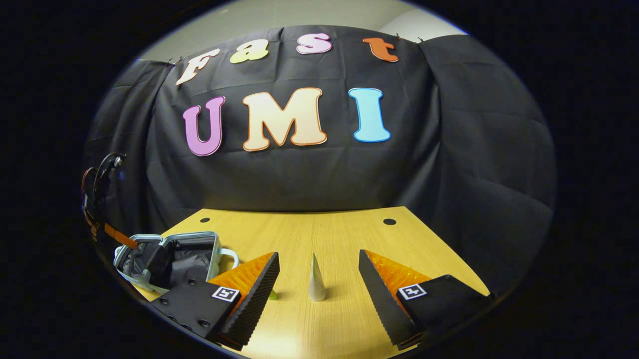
what is distance of pixel (207, 187) to the camera
Give it in mm. No need to be exact. Answer: 651 mm
Depth-wise, which is further back, pixel (450, 151) or pixel (432, 197)? Answer: pixel (432, 197)
How far back from the lens is pixel (430, 118) in mm? No need to be exact. Answer: 647 mm
What is the distance between the camera and pixel (238, 218) in mm? No need to be exact. Answer: 640 mm
Tell me the distance from the camera to pixel (288, 181). Give it in mm. No need to be exact. Answer: 668 mm
What's the distance to pixel (256, 97) from the camera position in mm? No need to be exact. Answer: 594 mm
Pixel (238, 218) and pixel (207, 187): distance in mm? No need to be exact. Answer: 244 mm
How far would I have to move to get from pixel (432, 197) to pixel (430, 118) in a straight line in mm? No need to be exact. Answer: 510 mm
